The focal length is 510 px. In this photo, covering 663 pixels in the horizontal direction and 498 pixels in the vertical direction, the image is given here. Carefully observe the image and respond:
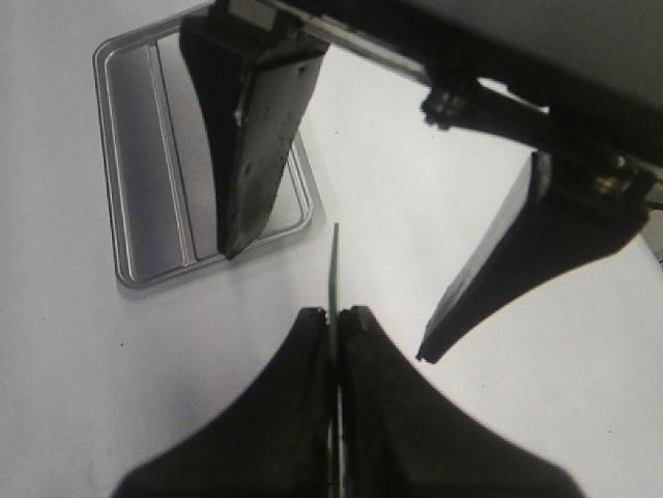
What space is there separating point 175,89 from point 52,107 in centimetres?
11.4

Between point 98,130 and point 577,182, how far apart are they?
1.331ft

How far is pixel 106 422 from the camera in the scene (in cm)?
32.6

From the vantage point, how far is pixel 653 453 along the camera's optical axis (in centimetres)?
26.4

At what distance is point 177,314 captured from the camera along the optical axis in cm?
34.5

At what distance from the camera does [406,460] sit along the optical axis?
0.06 m

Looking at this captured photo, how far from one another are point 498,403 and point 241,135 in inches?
8.99

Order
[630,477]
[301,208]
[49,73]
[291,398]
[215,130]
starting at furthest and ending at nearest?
[49,73]
[301,208]
[630,477]
[215,130]
[291,398]

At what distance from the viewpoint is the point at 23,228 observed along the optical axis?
1.305 ft

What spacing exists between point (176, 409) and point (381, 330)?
253 mm

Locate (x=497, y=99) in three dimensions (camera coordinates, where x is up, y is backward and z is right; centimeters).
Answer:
(2.6, -10.5, 3.4)

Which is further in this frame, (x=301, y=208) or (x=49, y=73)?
(x=49, y=73)

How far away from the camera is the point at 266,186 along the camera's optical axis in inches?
6.50

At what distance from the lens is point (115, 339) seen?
0.35m

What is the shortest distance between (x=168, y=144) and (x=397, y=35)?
0.33 metres

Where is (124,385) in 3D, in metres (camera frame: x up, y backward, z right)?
(-0.104, -0.333, -0.135)

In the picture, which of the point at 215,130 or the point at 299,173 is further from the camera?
the point at 299,173

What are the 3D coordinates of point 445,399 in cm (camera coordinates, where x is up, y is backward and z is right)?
(-2.8, -8.1, 1.8)

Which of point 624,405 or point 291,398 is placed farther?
point 624,405

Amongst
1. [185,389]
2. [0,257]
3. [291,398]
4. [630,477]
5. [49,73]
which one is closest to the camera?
[291,398]

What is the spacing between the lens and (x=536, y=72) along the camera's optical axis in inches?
3.78

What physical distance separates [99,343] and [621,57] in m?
0.35

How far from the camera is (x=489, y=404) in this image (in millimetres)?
288
